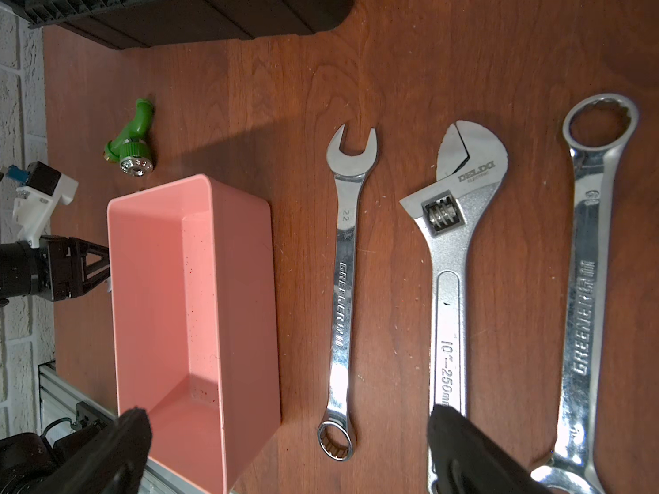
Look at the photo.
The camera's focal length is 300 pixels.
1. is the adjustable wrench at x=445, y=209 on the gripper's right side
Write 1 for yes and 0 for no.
1
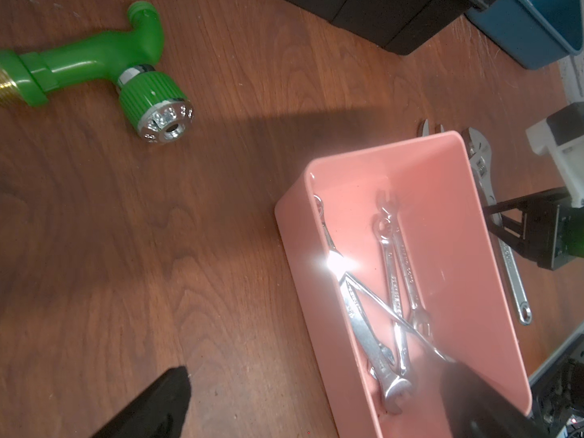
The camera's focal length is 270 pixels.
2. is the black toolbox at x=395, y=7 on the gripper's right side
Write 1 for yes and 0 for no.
1
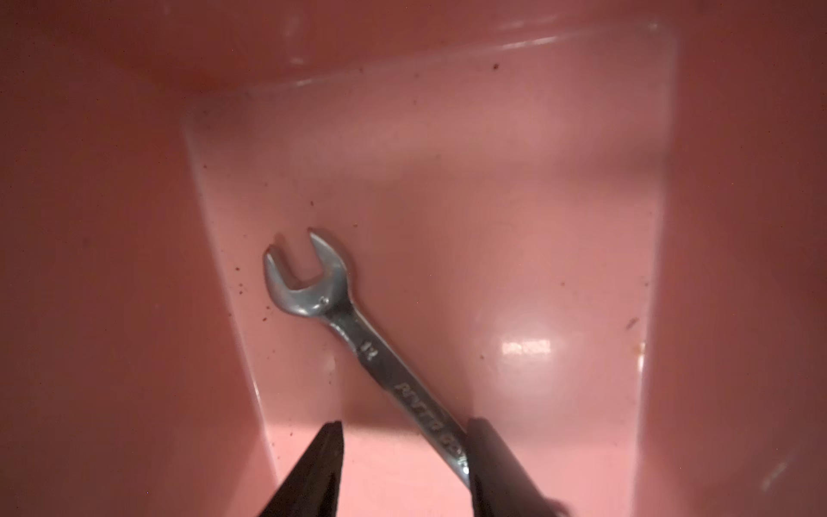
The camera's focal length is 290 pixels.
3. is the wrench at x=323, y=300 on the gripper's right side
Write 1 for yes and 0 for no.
0
